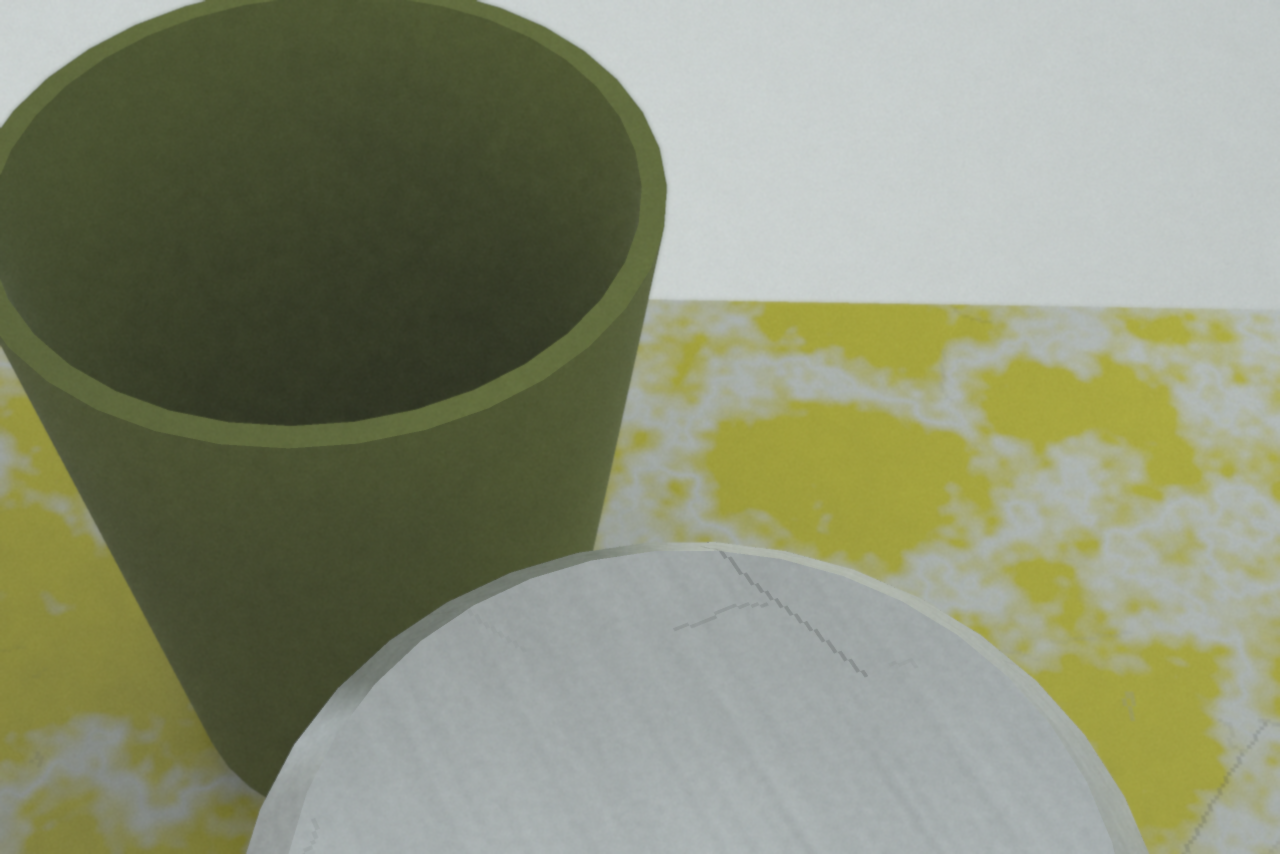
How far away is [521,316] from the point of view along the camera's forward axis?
0.26 metres

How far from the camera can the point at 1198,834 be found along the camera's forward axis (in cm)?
27.2

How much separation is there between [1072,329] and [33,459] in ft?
0.60

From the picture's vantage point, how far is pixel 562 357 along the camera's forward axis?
7.85 inches

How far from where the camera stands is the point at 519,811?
133 mm

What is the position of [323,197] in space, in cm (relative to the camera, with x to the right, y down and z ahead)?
(-4.4, -3.2, 26.0)

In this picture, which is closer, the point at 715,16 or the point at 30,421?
the point at 30,421

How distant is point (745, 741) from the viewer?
5.43 inches

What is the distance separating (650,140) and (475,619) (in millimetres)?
94

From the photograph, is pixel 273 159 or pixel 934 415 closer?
pixel 273 159

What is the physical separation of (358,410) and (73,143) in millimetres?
69

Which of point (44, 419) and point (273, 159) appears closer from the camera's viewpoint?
point (44, 419)

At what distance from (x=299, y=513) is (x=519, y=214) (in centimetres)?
6.9

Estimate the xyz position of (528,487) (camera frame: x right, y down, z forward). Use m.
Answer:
(-0.013, 0.007, 0.213)

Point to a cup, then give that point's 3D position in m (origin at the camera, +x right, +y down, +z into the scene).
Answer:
(326, 295), at (-0.045, -0.019, 0.271)

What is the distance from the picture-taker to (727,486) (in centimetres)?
31.3

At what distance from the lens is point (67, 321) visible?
0.767 ft

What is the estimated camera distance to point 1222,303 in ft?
4.03
